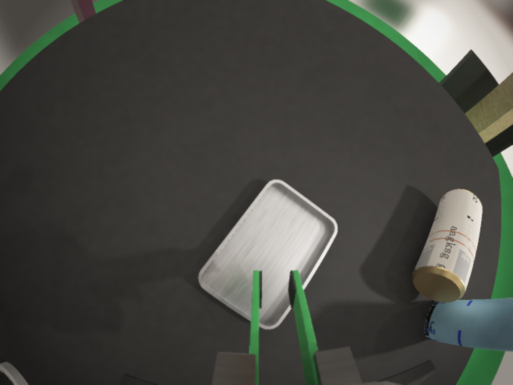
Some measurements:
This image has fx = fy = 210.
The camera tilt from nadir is 21 deg.
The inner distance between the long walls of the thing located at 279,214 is 6.7 cm.
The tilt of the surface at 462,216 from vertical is 45 deg.
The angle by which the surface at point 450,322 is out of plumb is 0 deg.
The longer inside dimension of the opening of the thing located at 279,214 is 10.0 cm.
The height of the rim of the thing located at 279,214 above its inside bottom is 0.8 cm.
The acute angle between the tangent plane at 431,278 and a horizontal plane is 90 deg.
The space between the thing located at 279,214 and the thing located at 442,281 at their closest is 10.0 cm.
